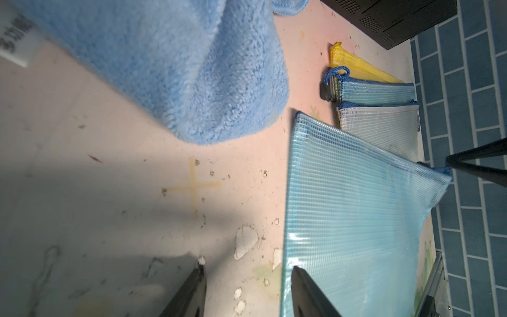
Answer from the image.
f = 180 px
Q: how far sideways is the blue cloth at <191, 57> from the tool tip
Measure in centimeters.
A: Left by 2.5 cm
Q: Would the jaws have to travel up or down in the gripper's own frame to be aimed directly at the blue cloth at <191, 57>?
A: Up
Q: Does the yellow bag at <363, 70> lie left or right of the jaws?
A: Right
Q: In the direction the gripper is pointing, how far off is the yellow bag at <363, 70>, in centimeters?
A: 21.4 cm
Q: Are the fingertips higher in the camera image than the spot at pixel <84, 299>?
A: Yes
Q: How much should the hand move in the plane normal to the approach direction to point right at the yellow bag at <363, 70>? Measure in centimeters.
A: Right by 16.0 cm and up by 9.0 cm
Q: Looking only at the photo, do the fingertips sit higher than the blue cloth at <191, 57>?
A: No
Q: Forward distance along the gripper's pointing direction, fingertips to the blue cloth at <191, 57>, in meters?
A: 0.028 m
